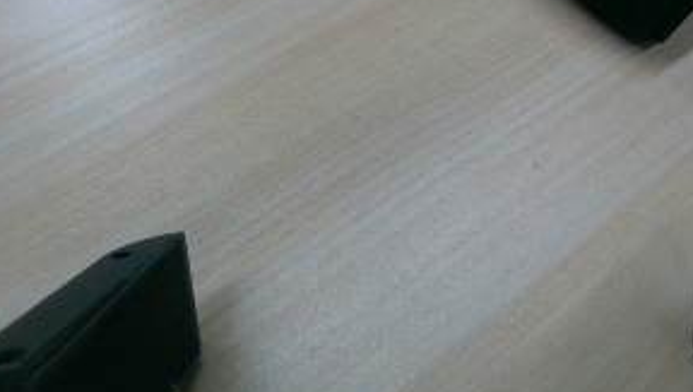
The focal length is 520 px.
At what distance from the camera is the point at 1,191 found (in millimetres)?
125

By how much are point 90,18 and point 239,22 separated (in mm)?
41

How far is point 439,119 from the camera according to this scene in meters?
0.126

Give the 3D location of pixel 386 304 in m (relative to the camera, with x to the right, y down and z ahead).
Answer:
(0.008, 0.022, 0.105)

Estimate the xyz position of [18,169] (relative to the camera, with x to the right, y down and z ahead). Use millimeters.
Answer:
(-74, -6, 127)

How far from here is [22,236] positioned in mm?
119

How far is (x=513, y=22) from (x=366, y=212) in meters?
0.070

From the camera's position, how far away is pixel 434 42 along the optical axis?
138 mm

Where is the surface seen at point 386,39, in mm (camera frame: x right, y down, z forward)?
(11, -42, 139)

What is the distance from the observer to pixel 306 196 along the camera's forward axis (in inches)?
4.66

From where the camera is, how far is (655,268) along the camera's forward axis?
0.104m

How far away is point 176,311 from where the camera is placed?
0.268 feet

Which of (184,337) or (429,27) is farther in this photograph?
(429,27)

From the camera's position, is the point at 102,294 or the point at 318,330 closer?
the point at 102,294

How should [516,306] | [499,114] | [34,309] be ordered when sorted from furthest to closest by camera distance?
[499,114] → [516,306] → [34,309]

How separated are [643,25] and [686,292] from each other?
2.81 inches

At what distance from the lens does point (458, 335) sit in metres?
0.101

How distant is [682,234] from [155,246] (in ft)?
0.344

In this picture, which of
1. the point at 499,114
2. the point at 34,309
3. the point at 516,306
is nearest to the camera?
the point at 34,309

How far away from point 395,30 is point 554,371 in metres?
0.094

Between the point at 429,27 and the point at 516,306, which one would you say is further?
the point at 429,27

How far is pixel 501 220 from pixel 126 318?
7.6 centimetres

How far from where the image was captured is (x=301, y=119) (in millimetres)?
129
